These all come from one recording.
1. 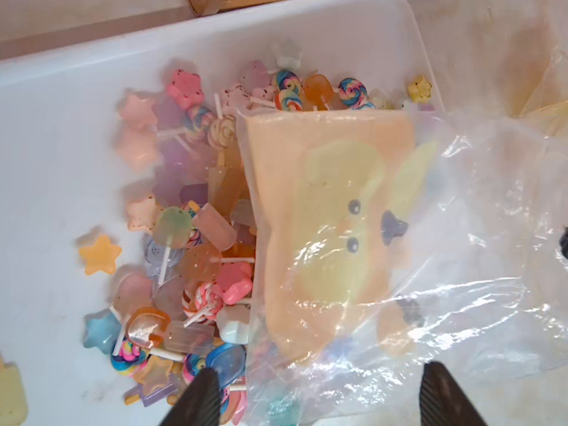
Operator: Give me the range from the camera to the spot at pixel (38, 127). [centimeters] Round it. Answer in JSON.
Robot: {"result_cm": 22}
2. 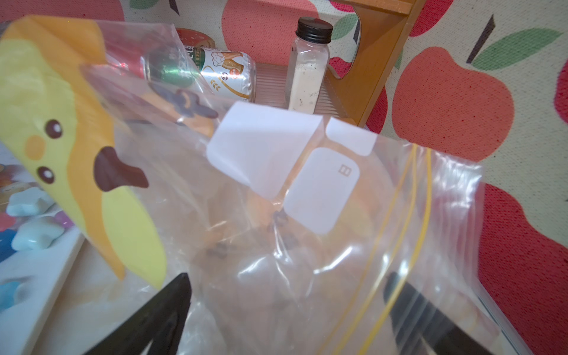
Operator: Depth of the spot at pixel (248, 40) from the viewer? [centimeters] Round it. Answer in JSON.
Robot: {"result_cm": 39}
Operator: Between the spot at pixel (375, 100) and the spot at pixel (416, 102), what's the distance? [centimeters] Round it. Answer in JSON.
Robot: {"result_cm": 11}
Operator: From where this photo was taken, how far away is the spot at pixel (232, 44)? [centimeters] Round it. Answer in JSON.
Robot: {"result_cm": 39}
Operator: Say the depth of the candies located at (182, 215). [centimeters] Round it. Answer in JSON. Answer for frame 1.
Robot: {"result_cm": 23}
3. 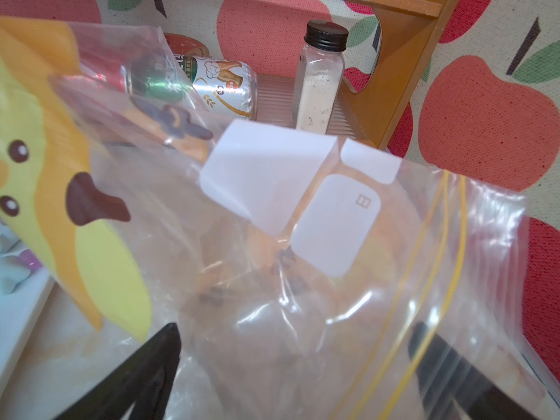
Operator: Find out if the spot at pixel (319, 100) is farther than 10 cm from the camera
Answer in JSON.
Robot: {"result": true}
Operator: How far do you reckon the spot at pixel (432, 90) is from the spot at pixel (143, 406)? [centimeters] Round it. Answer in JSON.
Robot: {"result_cm": 44}
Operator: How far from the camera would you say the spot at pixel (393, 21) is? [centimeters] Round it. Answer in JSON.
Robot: {"result_cm": 26}
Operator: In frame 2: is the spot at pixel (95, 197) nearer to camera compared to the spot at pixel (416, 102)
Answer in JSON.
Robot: {"result": true}
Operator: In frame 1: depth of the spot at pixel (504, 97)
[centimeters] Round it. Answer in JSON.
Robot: {"result_cm": 39}
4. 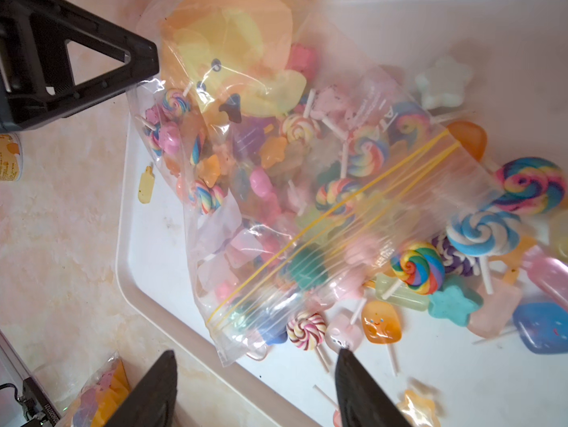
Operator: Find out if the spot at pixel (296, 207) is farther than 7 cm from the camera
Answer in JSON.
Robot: {"result": true}
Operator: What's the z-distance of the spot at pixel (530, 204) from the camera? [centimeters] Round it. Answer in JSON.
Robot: {"result_cm": 13}
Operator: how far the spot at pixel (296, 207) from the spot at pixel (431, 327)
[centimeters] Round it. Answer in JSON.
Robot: {"result_cm": 10}
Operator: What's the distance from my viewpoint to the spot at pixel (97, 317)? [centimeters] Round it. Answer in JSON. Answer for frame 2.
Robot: {"result_cm": 13}
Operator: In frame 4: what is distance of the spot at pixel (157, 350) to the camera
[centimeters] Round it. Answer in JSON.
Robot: {"result_cm": 27}
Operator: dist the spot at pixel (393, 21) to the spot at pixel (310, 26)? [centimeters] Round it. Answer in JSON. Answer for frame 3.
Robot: {"result_cm": 12}
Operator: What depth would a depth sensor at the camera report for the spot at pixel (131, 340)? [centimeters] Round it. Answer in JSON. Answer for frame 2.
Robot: {"result_cm": 6}
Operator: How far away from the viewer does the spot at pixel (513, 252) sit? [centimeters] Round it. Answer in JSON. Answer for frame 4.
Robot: {"result_cm": 14}
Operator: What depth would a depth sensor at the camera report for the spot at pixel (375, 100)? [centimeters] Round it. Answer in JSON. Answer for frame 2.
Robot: {"result_cm": 28}
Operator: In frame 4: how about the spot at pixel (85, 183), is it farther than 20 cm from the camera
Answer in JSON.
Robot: {"result": true}
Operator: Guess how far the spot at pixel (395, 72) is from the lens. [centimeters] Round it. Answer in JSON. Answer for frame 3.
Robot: {"result_cm": 26}
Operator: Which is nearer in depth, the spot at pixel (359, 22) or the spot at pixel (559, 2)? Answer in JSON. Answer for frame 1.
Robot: {"result": "spot at pixel (359, 22)"}
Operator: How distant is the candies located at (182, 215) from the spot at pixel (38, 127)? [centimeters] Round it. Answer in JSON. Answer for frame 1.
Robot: {"result_cm": 9}
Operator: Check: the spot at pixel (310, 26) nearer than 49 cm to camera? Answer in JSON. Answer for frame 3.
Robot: {"result": true}
